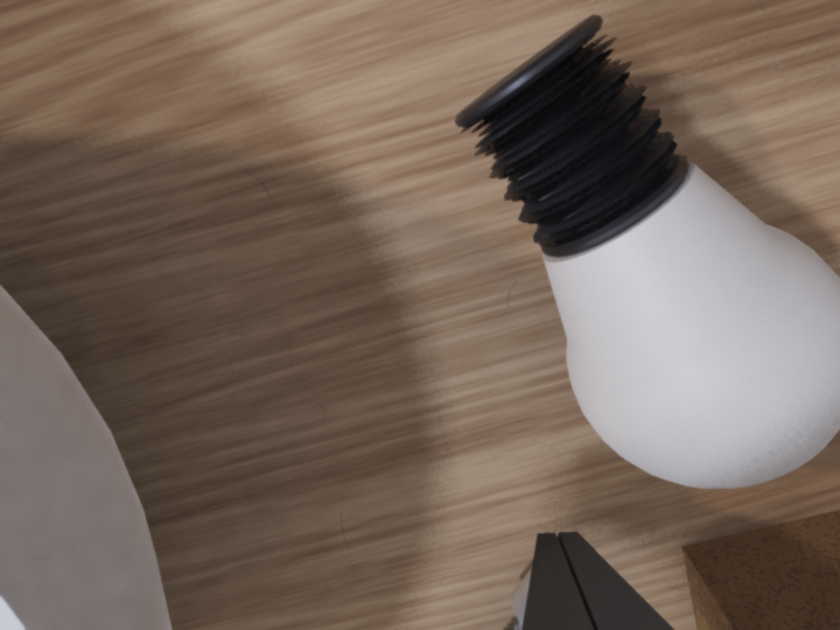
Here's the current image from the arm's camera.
The left/right displacement of the bulb at [663, 278] relative to the tool tip is 10 millimeters to the right.
In the comparison of the surface at [96, 404] and the surface at [48, 156], the gripper's nearest is the surface at [96, 404].
Along where the gripper points, the separation between its tips and the surface at [705, 529] is 26 millimeters.
In end-effector coordinates, the vertical delta from the gripper's pointing axis to the bulb at [663, 278] is 53 millimeters up.
Compared with the jaws, the surface at [705, 529] is off to the right.
The bulb at [663, 278] lies at roughly 92 millimeters from the camera.
